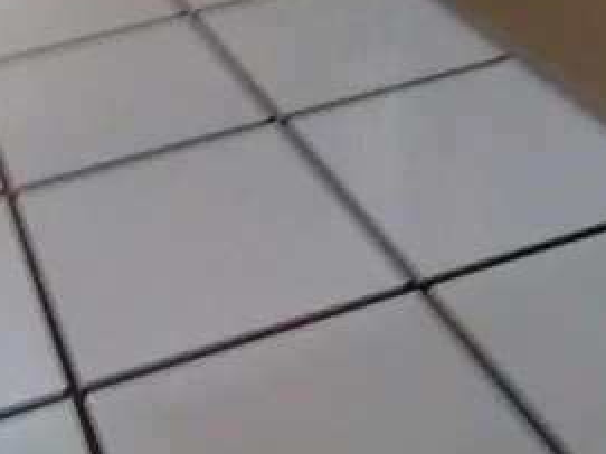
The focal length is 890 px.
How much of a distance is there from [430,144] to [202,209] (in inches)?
3.24

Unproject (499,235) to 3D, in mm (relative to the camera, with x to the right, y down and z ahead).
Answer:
(57, 3, 273)

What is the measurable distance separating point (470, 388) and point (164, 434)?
7.7cm

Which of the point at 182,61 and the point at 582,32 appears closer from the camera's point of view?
the point at 182,61

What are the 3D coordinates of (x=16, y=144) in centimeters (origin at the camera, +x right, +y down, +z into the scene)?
(-10.5, -3.1, 32.0)

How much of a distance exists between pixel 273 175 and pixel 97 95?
0.303 feet

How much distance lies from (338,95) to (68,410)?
0.563 ft

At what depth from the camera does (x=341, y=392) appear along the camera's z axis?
8.78 inches

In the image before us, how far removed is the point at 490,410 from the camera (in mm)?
219

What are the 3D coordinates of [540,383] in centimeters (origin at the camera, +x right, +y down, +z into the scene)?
(5.8, 3.9, 22.6)

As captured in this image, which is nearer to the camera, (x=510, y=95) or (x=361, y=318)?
(x=361, y=318)

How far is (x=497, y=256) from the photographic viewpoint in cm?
26.5

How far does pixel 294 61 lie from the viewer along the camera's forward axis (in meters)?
0.36

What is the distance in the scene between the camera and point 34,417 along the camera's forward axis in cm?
21.6

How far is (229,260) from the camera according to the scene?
0.870ft

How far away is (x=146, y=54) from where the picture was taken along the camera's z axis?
37.2 cm

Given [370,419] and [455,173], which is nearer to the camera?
[370,419]

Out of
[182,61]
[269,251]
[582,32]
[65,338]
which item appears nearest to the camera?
[65,338]

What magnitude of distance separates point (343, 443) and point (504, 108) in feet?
0.54

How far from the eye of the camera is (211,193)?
29.3 cm

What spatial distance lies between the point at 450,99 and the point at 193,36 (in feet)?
0.38

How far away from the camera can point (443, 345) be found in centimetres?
23.7

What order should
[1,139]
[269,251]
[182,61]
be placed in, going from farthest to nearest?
[182,61], [1,139], [269,251]
